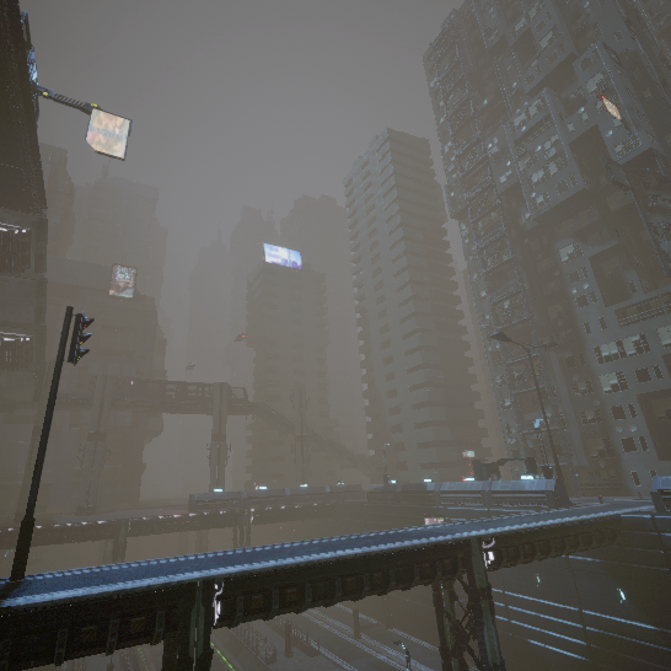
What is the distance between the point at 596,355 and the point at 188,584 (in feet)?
144

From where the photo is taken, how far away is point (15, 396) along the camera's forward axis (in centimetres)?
4843

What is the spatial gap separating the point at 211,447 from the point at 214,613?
46.8 meters

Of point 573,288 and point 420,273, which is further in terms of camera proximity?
point 420,273

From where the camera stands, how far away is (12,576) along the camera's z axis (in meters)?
13.2

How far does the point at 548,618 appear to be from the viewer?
2963cm

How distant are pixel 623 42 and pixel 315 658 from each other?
228ft

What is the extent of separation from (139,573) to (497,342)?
46.8 m

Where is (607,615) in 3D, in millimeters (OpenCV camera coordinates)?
(17410, 17958, 26828)

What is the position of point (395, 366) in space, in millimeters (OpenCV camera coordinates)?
(10185, 5382, 69618)

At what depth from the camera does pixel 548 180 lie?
45923 mm

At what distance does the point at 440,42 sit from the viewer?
66278mm

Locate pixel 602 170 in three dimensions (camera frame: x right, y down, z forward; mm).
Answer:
(28801, -17985, 44004)

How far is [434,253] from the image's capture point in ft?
246

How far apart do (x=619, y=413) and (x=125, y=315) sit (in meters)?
74.1

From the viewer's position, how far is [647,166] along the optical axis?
4016 centimetres

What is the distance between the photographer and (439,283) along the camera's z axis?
7278 cm

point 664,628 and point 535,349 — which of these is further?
point 535,349

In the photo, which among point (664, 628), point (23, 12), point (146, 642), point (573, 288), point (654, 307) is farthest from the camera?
point (573, 288)

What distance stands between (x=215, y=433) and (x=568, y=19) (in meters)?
72.2

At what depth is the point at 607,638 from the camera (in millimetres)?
26499

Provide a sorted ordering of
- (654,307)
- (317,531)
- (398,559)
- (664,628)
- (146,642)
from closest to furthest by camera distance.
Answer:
1. (146,642)
2. (398,559)
3. (664,628)
4. (654,307)
5. (317,531)

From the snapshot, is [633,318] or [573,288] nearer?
[633,318]
